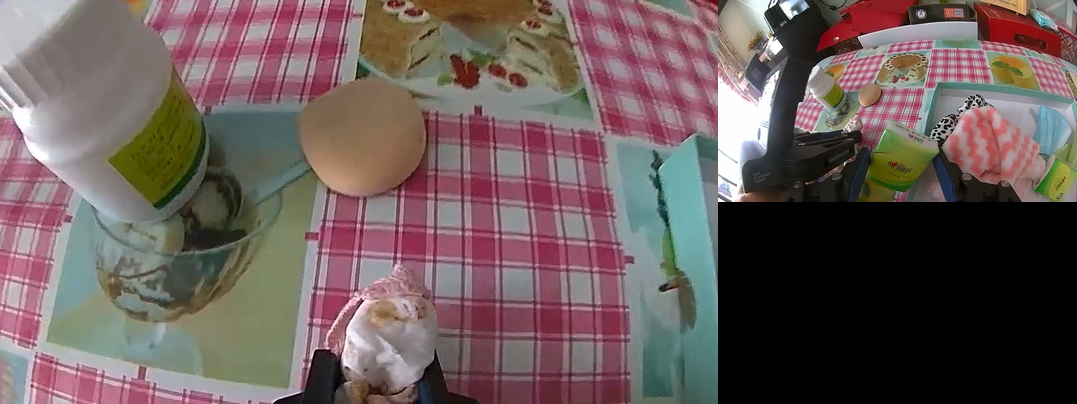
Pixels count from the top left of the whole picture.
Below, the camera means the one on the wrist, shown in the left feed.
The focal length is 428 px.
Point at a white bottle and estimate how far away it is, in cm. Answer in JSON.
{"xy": [94, 89], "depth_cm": 9.2}
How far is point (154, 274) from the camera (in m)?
0.155
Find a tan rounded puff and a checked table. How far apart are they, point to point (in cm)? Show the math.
Tan rounded puff: at (362, 137), depth ≈ 15.7 cm
Checked table: at (511, 228), depth ≈ 15.8 cm
Difference in the image plane ≈ 6.6 cm
Depth difference = 15.8 − 15.7 = 0.1 cm
Distance = √(difference in the image plane² + depth difference²) = √(6.6² + 0.1²) = 6.6 cm
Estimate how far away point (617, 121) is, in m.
0.175
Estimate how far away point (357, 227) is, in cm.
15.9
